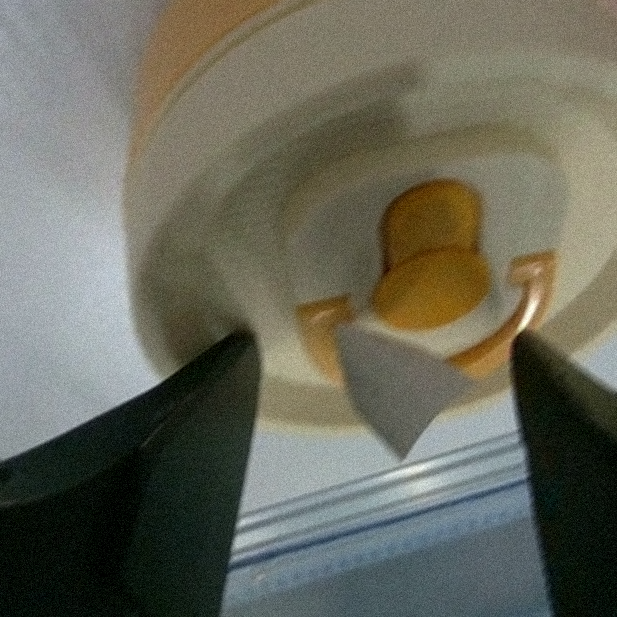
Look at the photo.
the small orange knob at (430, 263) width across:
1.8 centimetres
